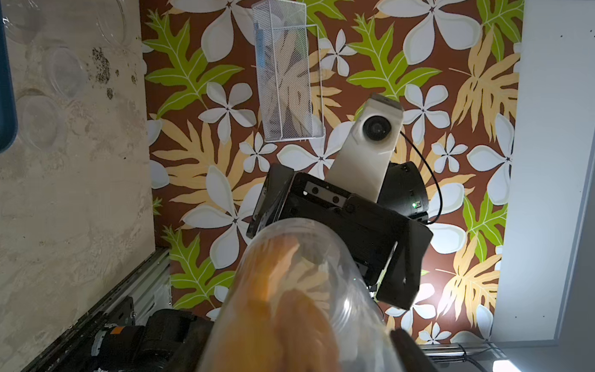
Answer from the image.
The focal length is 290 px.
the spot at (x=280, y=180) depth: 22.3 centimetres
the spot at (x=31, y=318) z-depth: 35.8 centimetres
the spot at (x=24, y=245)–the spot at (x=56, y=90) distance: 19.6 centimetres
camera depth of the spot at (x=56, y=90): 39.3 centimetres
